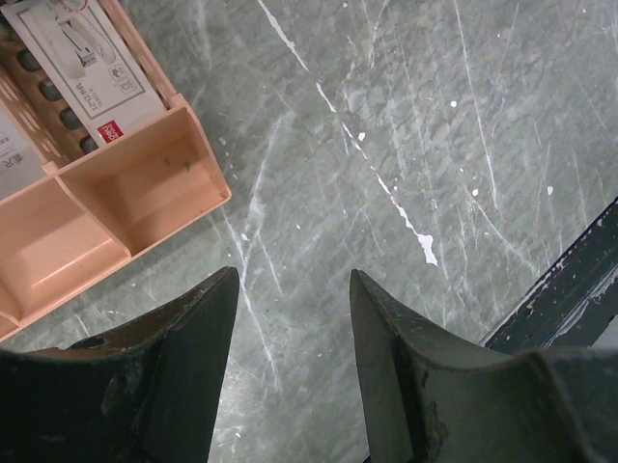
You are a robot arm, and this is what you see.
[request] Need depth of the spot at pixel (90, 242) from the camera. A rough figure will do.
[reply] About 267 millimeters from the camera.
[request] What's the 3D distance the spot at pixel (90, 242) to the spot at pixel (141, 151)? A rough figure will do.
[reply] It's about 74 millimeters.
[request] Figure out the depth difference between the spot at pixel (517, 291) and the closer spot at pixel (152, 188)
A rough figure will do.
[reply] 123 millimeters more distance.
